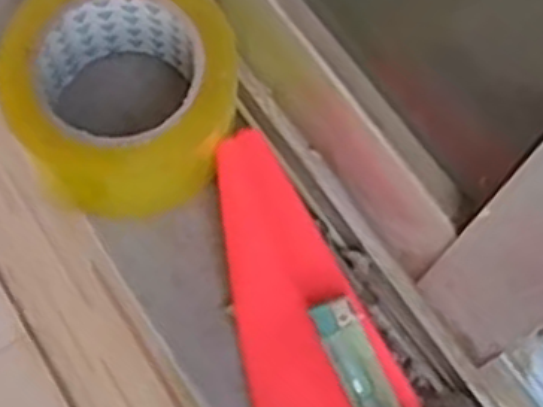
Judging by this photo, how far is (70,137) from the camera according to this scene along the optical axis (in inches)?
16.71

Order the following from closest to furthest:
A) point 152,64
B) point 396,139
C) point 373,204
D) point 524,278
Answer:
1. point 524,278
2. point 396,139
3. point 373,204
4. point 152,64

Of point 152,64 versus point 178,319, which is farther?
point 152,64

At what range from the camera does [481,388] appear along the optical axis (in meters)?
0.44

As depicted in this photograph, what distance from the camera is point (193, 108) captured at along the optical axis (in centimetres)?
42.7

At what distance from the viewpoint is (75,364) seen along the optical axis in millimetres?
1266

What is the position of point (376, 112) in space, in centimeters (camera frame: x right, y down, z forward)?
(4.3, -3.8, 39.9)

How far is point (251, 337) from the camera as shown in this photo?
1.463 ft

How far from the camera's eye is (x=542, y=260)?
345 millimetres

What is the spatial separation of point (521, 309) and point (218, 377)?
5.73 inches

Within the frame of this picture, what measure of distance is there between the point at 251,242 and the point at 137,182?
6.0cm

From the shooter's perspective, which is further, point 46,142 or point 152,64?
point 152,64

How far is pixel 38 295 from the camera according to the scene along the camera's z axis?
1251 mm

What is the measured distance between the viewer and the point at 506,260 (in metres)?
0.36

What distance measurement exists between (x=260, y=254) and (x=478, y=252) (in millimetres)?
110

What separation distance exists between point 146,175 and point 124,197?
0.091 ft

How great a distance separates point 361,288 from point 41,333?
2.925 feet

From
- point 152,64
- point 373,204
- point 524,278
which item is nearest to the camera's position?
point 524,278

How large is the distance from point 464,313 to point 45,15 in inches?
9.10

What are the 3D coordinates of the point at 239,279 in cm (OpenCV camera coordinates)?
(-1.5, 3.5, 45.0)

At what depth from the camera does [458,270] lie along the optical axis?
1.310 ft

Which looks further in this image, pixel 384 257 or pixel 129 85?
pixel 129 85

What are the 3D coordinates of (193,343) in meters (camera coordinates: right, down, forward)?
(-0.037, 0.065, 0.453)
